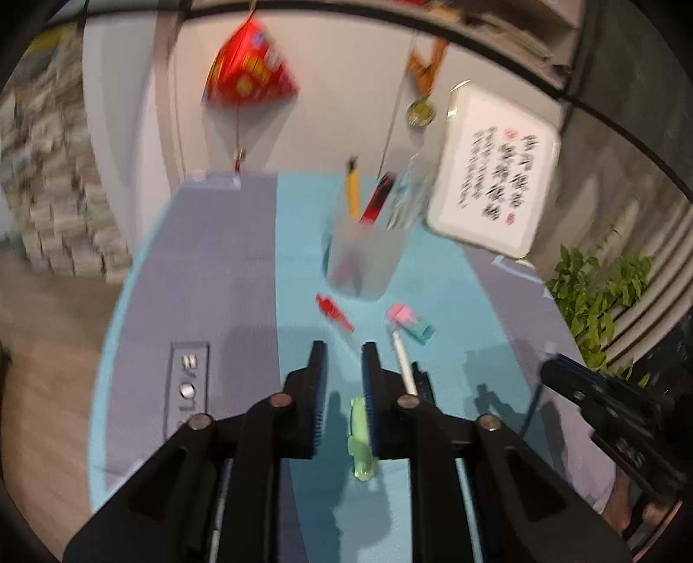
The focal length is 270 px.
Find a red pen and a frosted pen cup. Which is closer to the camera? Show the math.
Red pen: at (325, 305), depth ≈ 25.5 cm
Frosted pen cup: at (364, 253), depth ≈ 22.1 cm
Comparison: 22.1 < 25.5
Closer: frosted pen cup
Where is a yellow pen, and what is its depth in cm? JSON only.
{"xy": [352, 174], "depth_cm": 22.0}
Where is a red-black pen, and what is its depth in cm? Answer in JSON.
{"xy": [374, 208], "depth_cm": 24.4}
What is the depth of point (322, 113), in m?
0.511
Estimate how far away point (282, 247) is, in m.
0.300
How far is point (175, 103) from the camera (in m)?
0.407
